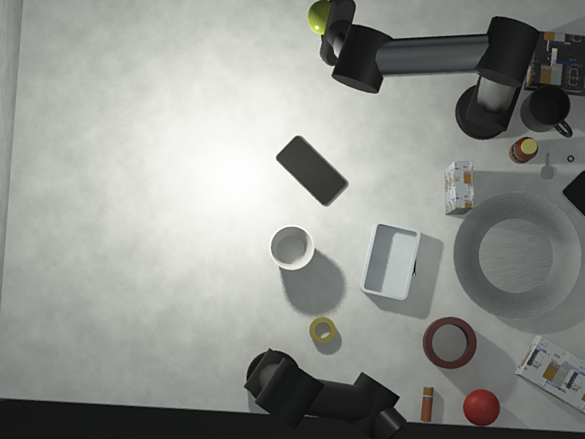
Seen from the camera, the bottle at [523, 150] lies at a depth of 3.08 m.
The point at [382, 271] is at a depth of 3.16 m.
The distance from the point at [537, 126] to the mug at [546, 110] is 0.08 m.
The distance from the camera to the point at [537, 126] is 3.14 m.
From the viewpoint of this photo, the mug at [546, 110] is 3.20 m away.
